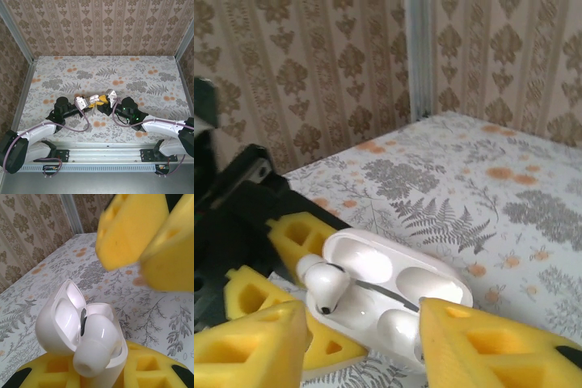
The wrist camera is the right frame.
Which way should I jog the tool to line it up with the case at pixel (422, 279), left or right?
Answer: Easy: right.
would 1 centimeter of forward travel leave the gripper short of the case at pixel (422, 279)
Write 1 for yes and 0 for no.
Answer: 1
